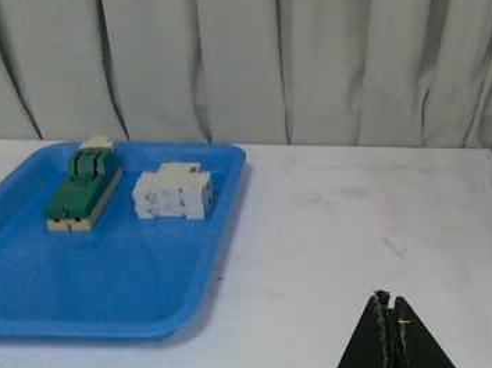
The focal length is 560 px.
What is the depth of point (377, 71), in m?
0.676
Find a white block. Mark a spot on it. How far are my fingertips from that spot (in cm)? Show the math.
Where the fingertips would meet: pixel (377, 295), depth: about 10.2 cm
White block: pixel (171, 192), depth: about 57.8 cm
Forward = object depth - fingertip depth = 57.8 - 10.2 = 47.6 cm
Right of the fingertips: about -17.3 cm
Down from the fingertips: about -0.8 cm
Distance = sqrt(forward^2 + right^2 + down^2) = sqrt(47.6^2 + (-17.3)^2 + (-0.8)^2) = 50.7 cm
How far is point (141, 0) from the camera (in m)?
0.627
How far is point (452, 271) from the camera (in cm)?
53.2
